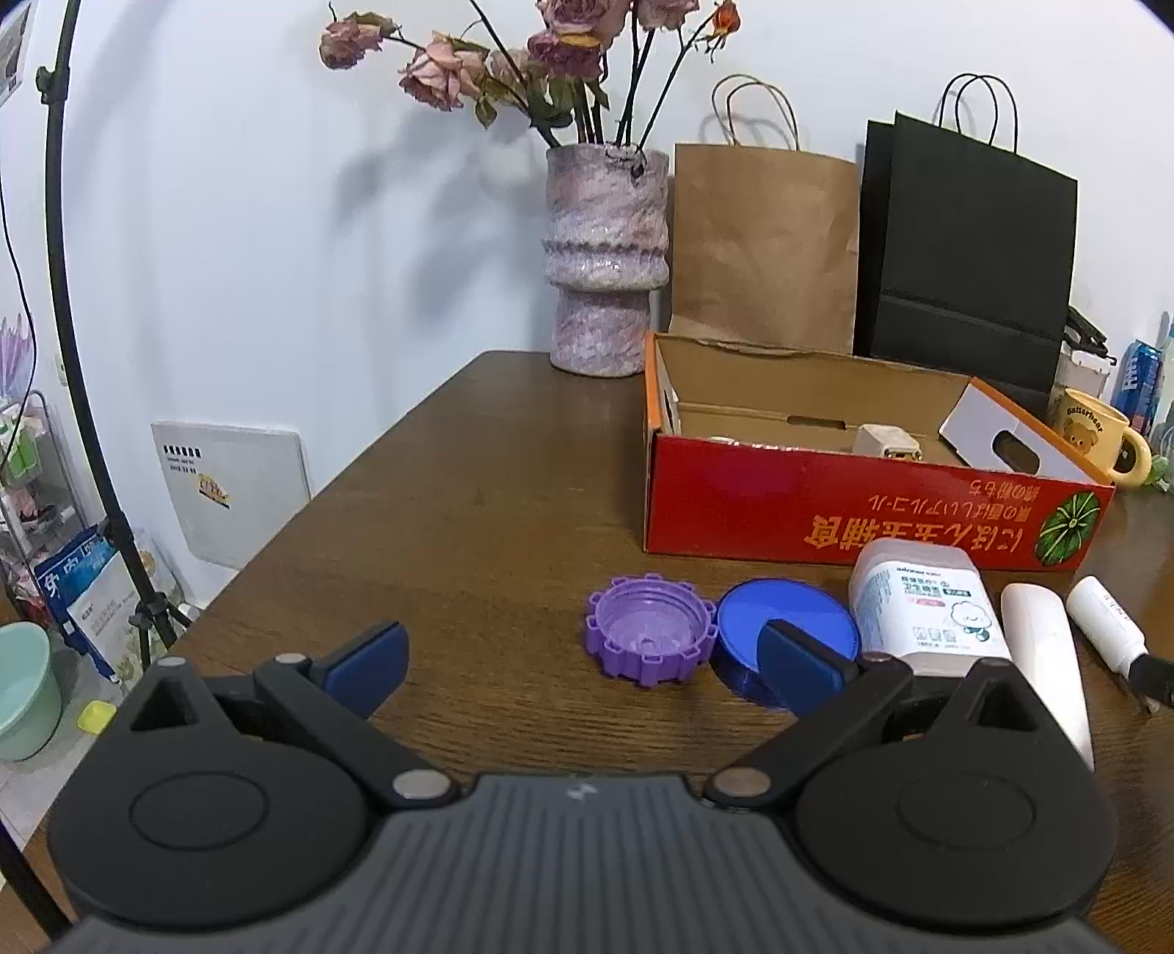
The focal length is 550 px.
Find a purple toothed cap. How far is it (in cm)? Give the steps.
Pixel: (650, 630)
Endpoints: (588, 613), (712, 647)
Apparent size = sqrt((712 - 588)**2 + (647 - 613)**2) = 129 px
True size ~ 5.3 cm
Distance from the camera = focal length * true size / apparent size = 550 * 5.3 / 129 = 22.6 cm
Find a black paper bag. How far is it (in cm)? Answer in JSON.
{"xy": [968, 230], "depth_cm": 41.8}
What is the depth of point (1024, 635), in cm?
20.6
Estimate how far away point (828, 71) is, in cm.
44.8
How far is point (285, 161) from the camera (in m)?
0.60
